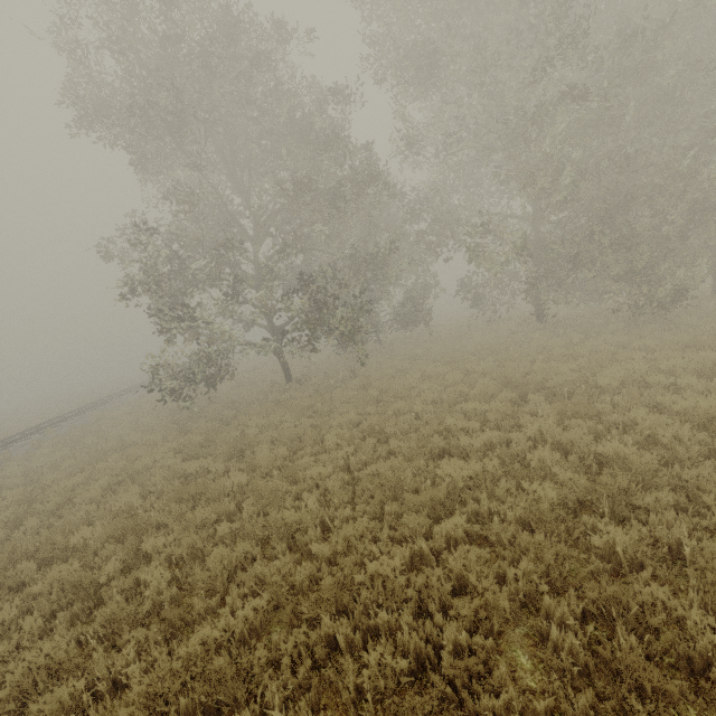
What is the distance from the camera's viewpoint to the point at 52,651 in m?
4.52

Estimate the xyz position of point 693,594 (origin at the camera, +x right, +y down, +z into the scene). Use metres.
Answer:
(3.35, 2.37, 3.58)

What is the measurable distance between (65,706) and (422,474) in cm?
572

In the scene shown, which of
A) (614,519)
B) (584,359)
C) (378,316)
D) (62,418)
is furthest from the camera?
(62,418)

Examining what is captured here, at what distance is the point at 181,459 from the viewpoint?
11.9 m

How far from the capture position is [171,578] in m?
6.12

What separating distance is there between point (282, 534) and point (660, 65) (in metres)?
18.0

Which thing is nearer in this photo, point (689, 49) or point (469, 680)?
point (469, 680)

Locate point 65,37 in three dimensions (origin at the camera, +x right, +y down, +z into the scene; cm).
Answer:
(-1094, -1199, 1339)

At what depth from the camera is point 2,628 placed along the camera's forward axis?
18.5ft

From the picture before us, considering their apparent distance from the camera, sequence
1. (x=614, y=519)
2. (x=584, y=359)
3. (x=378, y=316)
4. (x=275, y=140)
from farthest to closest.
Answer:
(x=378, y=316) → (x=275, y=140) → (x=584, y=359) → (x=614, y=519)

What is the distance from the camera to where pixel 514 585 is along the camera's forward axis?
417cm

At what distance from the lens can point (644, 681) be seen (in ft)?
9.14

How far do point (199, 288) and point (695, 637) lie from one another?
58.9ft

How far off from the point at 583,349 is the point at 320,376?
11.9m

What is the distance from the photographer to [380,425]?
9922 mm

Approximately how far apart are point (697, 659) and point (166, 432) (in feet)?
53.3

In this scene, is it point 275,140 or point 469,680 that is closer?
point 469,680

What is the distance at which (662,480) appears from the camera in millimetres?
5316

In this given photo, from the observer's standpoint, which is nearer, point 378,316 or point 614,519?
point 614,519

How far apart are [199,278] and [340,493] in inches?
452

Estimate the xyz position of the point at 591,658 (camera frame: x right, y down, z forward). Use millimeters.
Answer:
(2065, 2660, 3170)

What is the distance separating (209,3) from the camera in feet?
45.1
